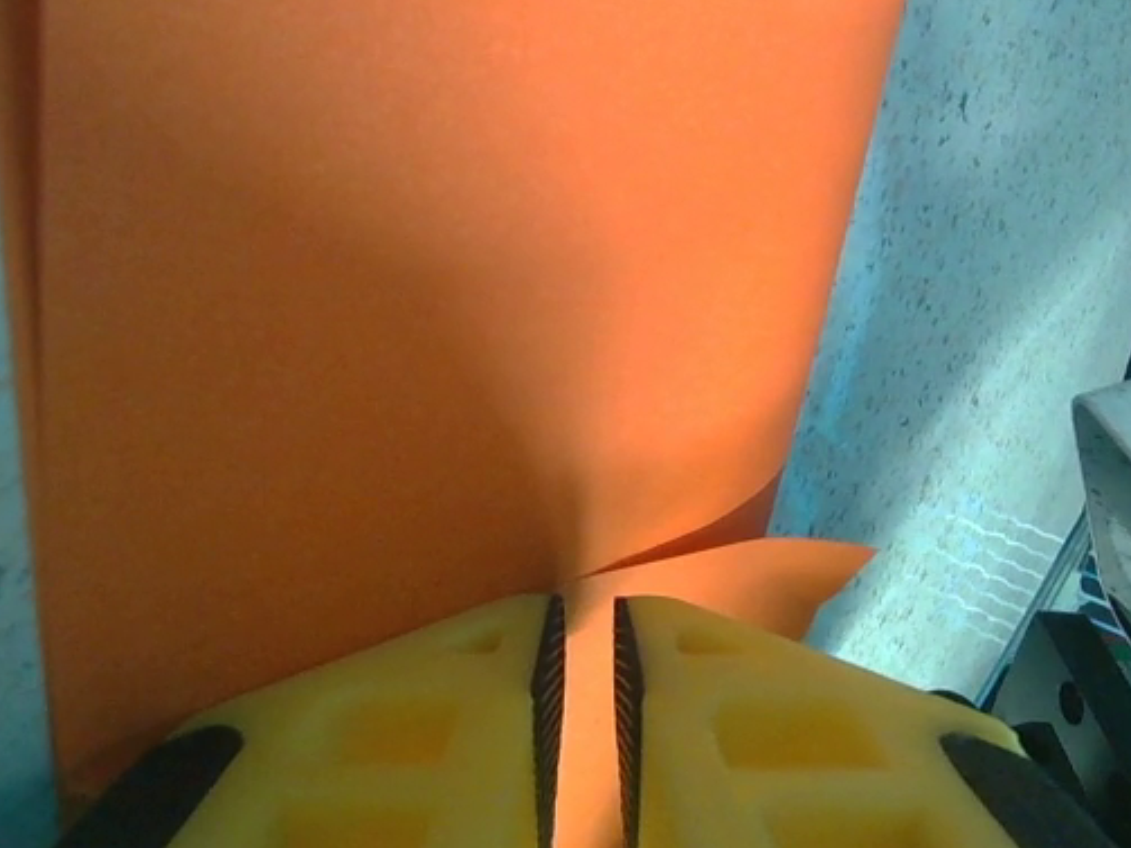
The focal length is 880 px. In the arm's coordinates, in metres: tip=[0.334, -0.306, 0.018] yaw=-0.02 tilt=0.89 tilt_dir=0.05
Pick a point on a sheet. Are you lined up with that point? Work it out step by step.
Sheet: at (444, 183)
Where the gripper would land if lowered vertically: (548, 614)
Offset right in the image ≈ -0.011 m
Offset up in the image ≈ 0.051 m
Image right, in the arm's axes = (cos(yaw), sin(yaw)) = (cos(-0.02), sin(-0.02)) = (1.000, -0.020)
Image up, in the arm's axes = (-sin(yaw), cos(yaw)) = (0.020, 1.000)
Move = offset right × image right + offset up × image up = -0.011 × (1.000, -0.020) + 0.051 × (0.020, 1.000) = (-0.010, 0.051) m
New position = tip + move = (0.334, -0.306) + (-0.010, 0.051) = (0.324, -0.255) m
Length of the move = √((-0.010)² + 0.051²) = 0.052 m
Lined up (within 0.02 m)? 0.052 ≥ 0.02, so no
